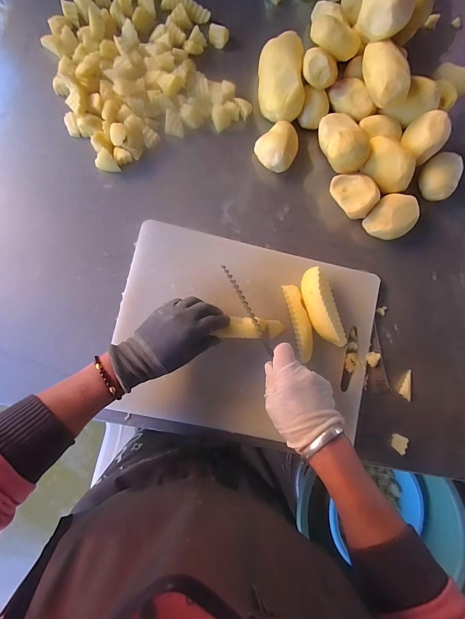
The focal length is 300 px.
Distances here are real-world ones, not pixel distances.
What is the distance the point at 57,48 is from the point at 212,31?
243 millimetres

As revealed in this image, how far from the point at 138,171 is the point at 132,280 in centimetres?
18.0

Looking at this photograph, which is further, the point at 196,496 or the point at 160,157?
the point at 160,157

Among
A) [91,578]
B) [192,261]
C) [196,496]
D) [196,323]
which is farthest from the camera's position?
[192,261]

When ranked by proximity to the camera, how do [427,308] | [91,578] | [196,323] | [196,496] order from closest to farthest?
[91,578], [196,496], [196,323], [427,308]

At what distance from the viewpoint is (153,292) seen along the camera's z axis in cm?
43.0

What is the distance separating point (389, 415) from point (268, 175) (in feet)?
1.41

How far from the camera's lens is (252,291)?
44.6cm

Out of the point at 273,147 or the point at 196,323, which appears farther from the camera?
the point at 273,147

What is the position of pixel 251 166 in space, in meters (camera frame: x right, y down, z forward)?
(0.031, -0.233, 0.481)

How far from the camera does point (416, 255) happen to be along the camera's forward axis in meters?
0.50

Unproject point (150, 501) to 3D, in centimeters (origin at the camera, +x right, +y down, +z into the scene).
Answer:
(-6.5, 15.3, 23.5)

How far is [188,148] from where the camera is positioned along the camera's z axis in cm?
47.9

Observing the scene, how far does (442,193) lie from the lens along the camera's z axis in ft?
1.58

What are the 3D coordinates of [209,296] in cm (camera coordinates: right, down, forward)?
(-3.4, -1.9, 43.9)

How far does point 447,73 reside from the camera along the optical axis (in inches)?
20.04

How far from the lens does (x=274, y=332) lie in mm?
428

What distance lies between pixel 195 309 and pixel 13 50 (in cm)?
50.8

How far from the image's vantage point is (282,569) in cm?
20.3

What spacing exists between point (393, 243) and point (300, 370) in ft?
0.96

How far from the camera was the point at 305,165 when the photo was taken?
534 millimetres

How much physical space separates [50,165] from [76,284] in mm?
189

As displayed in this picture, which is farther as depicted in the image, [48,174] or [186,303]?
[48,174]
